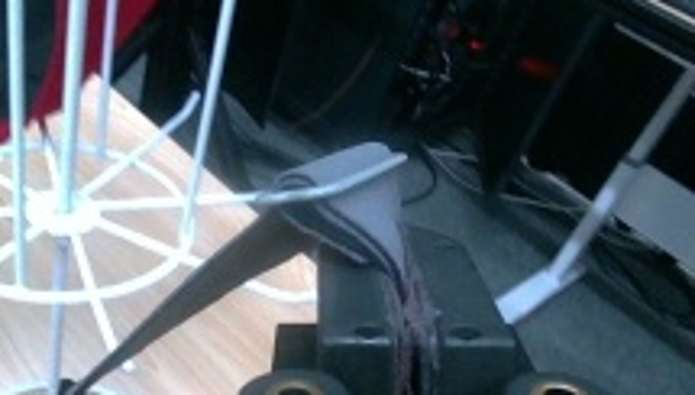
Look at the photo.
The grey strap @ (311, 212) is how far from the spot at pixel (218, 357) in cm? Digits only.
41.9
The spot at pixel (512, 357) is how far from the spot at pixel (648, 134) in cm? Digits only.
161.9
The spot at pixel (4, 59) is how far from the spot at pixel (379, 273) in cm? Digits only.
31.9
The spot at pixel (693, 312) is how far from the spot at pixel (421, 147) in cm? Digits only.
88.1
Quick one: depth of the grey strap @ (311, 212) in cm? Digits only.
10.9
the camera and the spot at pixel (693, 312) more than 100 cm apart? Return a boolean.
True
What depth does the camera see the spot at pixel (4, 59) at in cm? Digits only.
35.2
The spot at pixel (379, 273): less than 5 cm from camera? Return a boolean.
False
